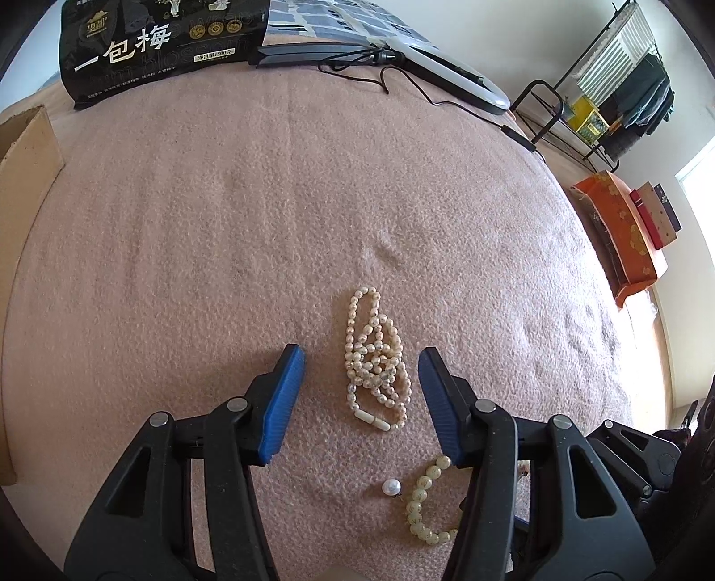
true distance the point at 170,342 to the point at 186,233 (cm) = 5.9
the point at 538,208 z distance from camera (cm) = 25.9
the point at 487,368 depth estimate (cm) = 15.1
the point at 170,342 distance from lens (cm) = 10.4
the point at 487,368 → the point at 127,240 length (cm) = 22.6
camera-nearest of the point at 191,454 and the point at 186,233 = point at 191,454
